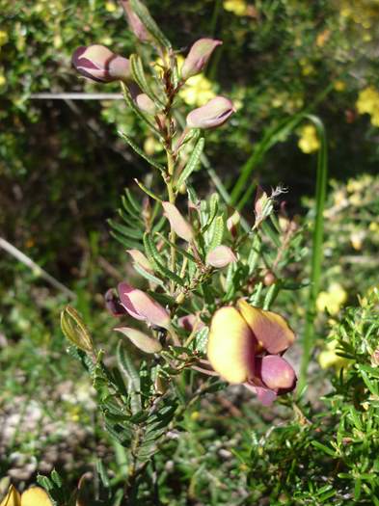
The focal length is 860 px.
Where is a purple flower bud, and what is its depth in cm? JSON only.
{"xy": [101, 64], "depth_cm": 17.5}
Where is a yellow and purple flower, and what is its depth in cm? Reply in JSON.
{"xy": [252, 350], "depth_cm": 15.5}
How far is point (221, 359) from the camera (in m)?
0.153
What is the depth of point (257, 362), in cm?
16.0
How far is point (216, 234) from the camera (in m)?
0.170
